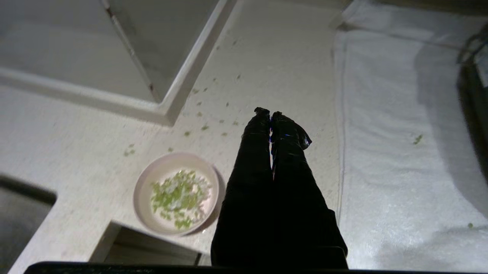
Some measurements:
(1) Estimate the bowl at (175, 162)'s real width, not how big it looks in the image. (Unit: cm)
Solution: 12.5 centimeters
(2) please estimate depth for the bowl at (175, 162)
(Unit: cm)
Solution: 40.8 centimeters
